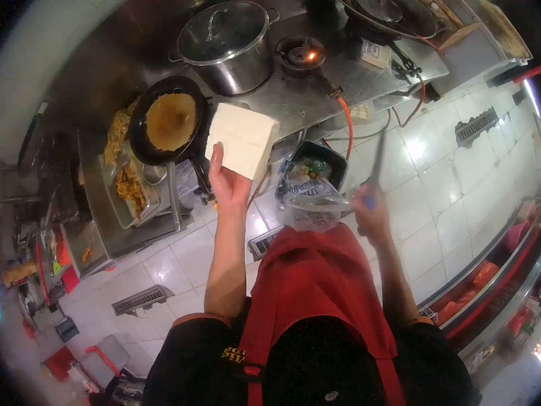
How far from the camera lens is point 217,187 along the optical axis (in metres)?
0.39

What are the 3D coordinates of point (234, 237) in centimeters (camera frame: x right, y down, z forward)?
(-7.0, 6.6, 39.5)

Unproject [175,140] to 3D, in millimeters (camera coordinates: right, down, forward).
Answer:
(-324, -213, 637)

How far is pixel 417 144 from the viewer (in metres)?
1.30

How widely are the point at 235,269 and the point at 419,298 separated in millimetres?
1787

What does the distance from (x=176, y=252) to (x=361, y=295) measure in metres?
1.51

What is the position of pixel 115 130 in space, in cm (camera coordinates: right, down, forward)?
(-67.5, -31.0, 67.5)

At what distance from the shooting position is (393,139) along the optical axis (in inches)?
52.54

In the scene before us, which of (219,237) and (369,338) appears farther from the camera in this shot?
(219,237)

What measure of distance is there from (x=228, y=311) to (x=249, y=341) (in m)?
0.14

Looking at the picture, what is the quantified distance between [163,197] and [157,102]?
40.1 cm

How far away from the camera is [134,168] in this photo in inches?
30.93

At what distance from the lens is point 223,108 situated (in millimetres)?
355

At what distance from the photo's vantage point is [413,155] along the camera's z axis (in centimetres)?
131.0

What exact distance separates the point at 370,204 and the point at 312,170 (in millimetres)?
699

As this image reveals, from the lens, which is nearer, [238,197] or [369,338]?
[369,338]

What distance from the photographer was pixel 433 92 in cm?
113.8

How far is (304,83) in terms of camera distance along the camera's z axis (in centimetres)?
72.2

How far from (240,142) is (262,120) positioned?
0.06 meters

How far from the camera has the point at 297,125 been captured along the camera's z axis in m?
0.75
